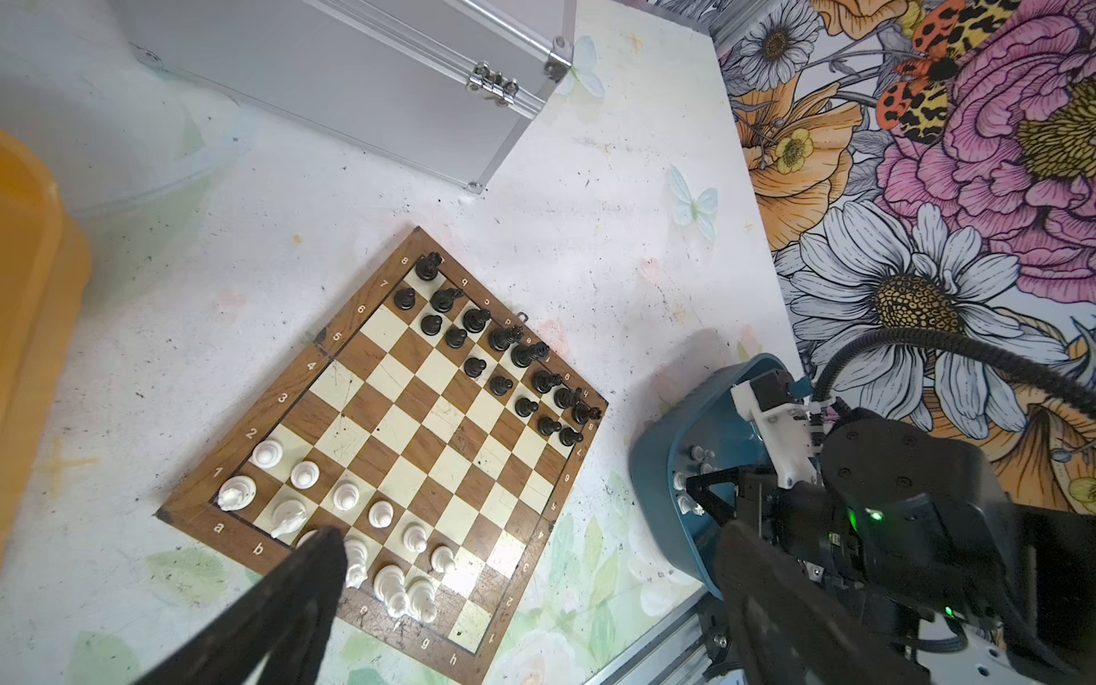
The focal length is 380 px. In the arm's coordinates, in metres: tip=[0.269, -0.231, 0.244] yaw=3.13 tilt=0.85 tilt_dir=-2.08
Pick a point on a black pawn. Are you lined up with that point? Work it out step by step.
Black pawn: at (431, 322)
Going straight down, the gripper lands at: (387, 477)
Offset right in the image ≈ 0.023 m
Offset up in the image ≈ 0.109 m
Image right, in the arm's axes = (cos(yaw), sin(yaw)) = (cos(3.13), sin(3.13)) = (-1.000, 0.012)
Image up, in the arm's axes = (-sin(yaw), cos(yaw)) = (-0.012, -1.000)
Move = offset right × image right + offset up × image up = 0.023 × (-1.000, 0.012) + 0.109 × (-0.012, -1.000) = (-0.024, -0.109) m
New position = tip + move = (0.269, -0.231) + (-0.024, -0.109) = (0.245, -0.340) m
Length of the move = √((-0.024)² + (-0.109)²) = 0.112 m
Lined up (within 0.02 m)? 0.112 ≥ 0.02, so no
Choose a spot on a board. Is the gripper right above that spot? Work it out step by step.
Board: at (374, 407)
Going straight down, the gripper lands at: (387, 477)
Offset right in the image ≈ -0.013 m
Offset up in the image ≈ 0.046 m
Image right, in the arm's axes = (cos(yaw), sin(yaw)) = (cos(3.13), sin(3.13)) = (-1.000, 0.012)
Image up, in the arm's axes = (-sin(yaw), cos(yaw)) = (-0.012, -1.000)
Move = offset right × image right + offset up × image up = -0.013 × (-1.000, 0.012) + 0.046 × (-0.012, -1.000) = (0.012, -0.046) m
New position = tip + move = (0.269, -0.231) + (0.012, -0.046) = (0.281, -0.277) m
Length of the move = √(0.012² + (-0.046)²) = 0.048 m
Lined up (within 0.02 m)? 0.048 ≥ 0.02, so no
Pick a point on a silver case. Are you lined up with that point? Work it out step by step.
Silver case: at (367, 69)
Going straight down, the gripper lands at: (387, 477)
Offset right in the image ≈ -0.046 m
Offset up in the image ≈ 0.243 m
Image right, in the arm's axes = (cos(yaw), sin(yaw)) = (cos(3.13), sin(3.13)) = (-1.000, 0.012)
Image up, in the arm's axes = (-sin(yaw), cos(yaw)) = (-0.012, -1.000)
Move = offset right × image right + offset up × image up = -0.046 × (-1.000, 0.012) + 0.243 × (-0.012, -1.000) = (0.043, -0.244) m
New position = tip + move = (0.269, -0.231) + (0.043, -0.244) = (0.312, -0.475) m
Length of the move = √(0.043² + (-0.244)²) = 0.248 m
Lined up (within 0.02 m)? 0.248 ≥ 0.02, so no
